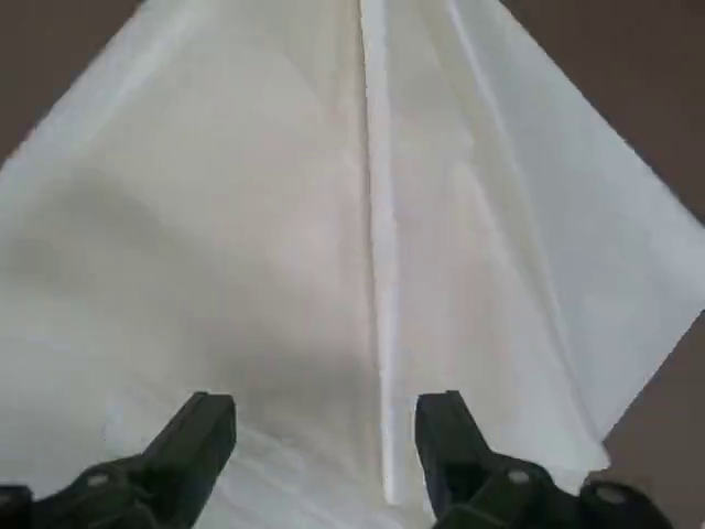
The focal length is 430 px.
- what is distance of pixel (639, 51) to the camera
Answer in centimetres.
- 31.6cm
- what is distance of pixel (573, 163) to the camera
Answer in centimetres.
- 31.3cm
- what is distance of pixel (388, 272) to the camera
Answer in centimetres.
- 29.5cm
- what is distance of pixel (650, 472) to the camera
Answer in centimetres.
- 35.7cm
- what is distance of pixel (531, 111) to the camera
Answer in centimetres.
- 30.3cm
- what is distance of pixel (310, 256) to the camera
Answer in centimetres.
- 28.4cm
